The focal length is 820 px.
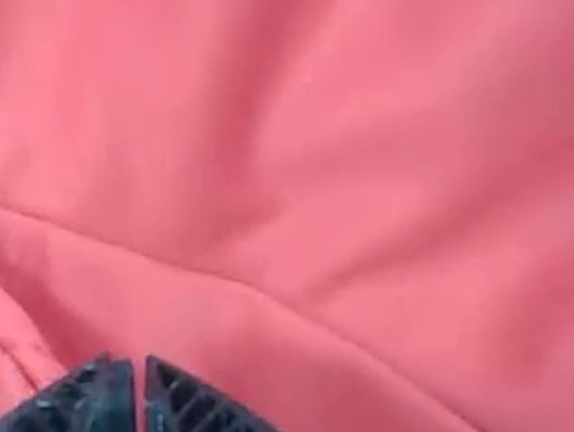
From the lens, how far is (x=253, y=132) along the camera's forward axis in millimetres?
140

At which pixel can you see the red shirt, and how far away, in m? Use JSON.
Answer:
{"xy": [340, 119], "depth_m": 0.141}

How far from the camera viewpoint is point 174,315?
0.452 feet

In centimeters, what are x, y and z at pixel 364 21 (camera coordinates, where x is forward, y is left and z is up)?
(14.1, -1.3, 3.2)

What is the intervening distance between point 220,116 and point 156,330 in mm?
38

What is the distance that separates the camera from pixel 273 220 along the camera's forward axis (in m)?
0.141

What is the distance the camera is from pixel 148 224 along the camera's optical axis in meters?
0.138

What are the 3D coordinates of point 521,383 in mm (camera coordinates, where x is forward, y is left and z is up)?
(140, -39, -28)

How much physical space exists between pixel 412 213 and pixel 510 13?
3.5cm

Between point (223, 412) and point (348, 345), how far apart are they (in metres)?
0.033

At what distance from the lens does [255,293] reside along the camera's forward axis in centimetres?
13.9

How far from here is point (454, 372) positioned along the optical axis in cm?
13.9

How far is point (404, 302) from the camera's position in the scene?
14.1 cm

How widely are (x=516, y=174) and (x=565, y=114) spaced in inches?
0.49

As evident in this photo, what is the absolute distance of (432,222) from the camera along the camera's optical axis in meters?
0.142
